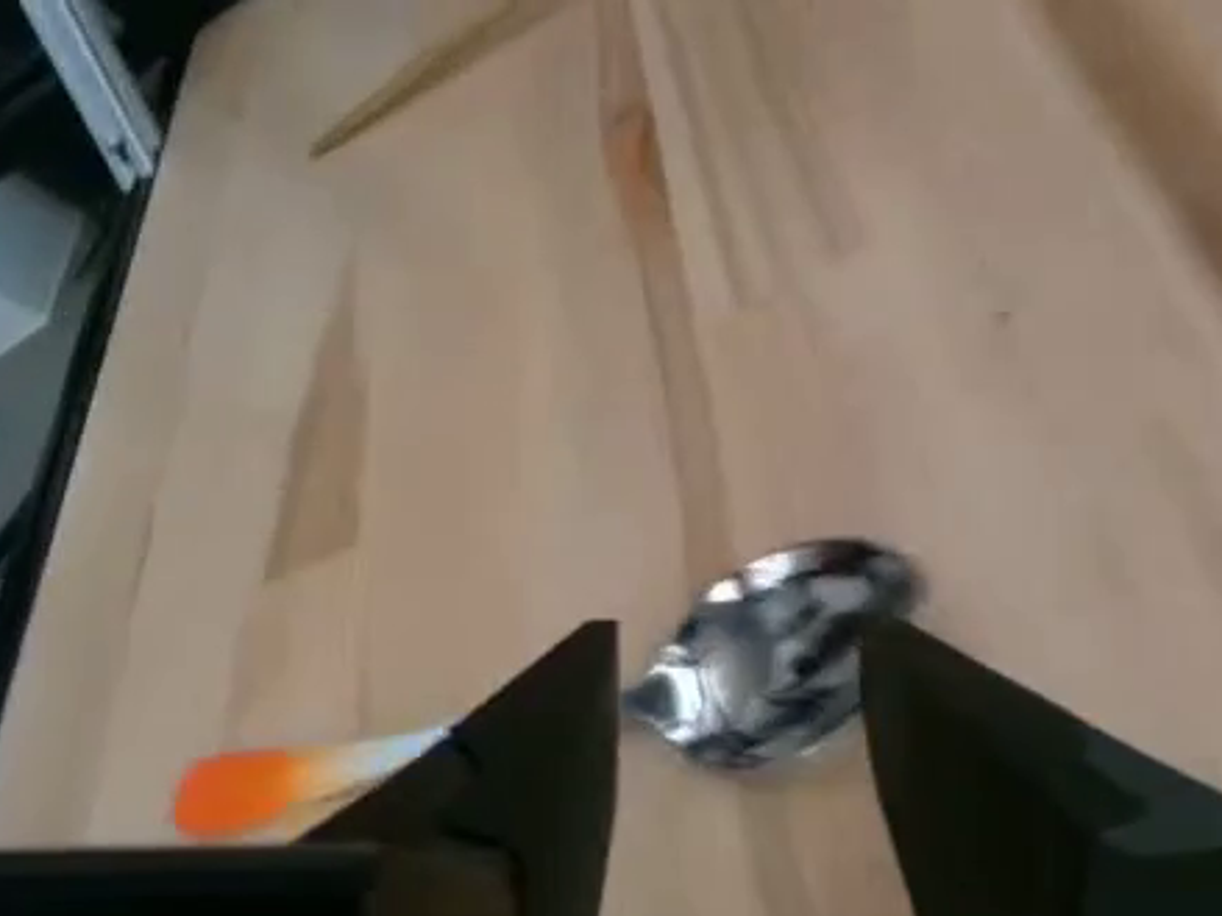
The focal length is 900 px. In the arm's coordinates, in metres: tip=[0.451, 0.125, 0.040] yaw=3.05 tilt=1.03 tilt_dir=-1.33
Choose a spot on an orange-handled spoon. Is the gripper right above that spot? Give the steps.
Orange-handled spoon: at (769, 669)
Where the gripper would land: (862, 758)
Gap right in the image ≈ -0.011 m
Gap up in the image ≈ 0.015 m
Image right, in the arm's axes = (cos(yaw), sin(yaw)) = (cos(3.05), sin(3.05)) = (-0.996, 0.091)
Image up, in the arm's axes = (-sin(yaw), cos(yaw)) = (-0.091, -0.996)
Move = gap right × image right + gap up × image up = -0.011 × (-0.996, 0.091) + 0.015 × (-0.091, -0.996) = (0.010, -0.016) m
Goal = tip + move = (0.451, 0.125) + (0.010, -0.016) = (0.461, 0.109) m
Length of the move = √(0.010² + (-0.016)²) = 0.019 m
Lined up (within 0.02 m)? 0.019 < 0.02, so yes
